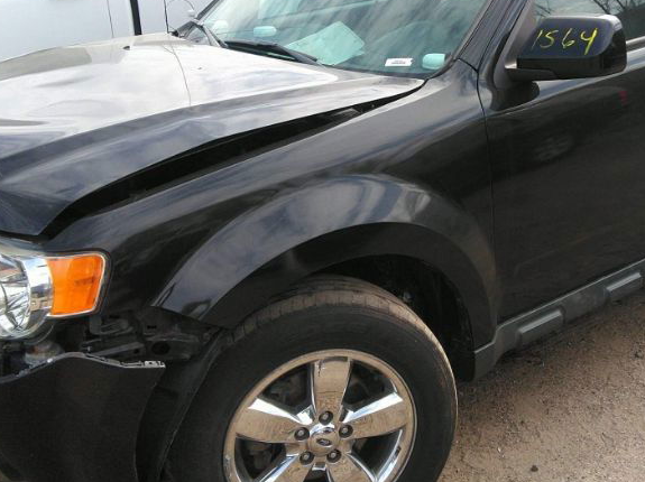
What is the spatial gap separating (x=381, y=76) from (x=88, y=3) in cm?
337

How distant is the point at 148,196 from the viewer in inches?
91.5

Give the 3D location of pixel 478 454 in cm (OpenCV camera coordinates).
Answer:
(55, 75, 323)

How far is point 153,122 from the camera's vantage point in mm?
2469

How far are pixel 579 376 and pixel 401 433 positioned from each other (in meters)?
1.21

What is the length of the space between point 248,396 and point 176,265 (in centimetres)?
41

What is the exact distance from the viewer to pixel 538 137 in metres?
2.88

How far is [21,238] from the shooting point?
2309 mm

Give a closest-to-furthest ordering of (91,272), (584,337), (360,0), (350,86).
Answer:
(91,272) → (350,86) → (360,0) → (584,337)

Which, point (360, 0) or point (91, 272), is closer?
point (91, 272)

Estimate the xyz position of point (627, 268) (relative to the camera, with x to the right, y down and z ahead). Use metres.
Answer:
(1.14, 0.10, 3.35)

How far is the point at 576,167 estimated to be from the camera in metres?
2.99

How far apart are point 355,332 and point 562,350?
1622mm

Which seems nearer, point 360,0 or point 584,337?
point 360,0

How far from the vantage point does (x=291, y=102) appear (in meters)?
2.60

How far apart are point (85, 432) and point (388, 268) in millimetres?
1017

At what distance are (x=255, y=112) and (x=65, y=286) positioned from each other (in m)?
0.69

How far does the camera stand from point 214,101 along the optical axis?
2.60m

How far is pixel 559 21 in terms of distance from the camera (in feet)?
8.75

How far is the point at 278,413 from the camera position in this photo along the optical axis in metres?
2.52

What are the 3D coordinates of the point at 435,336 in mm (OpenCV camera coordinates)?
(370, 311, 2977)

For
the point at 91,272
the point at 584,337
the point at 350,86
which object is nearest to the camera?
the point at 91,272

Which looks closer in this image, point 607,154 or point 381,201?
point 381,201
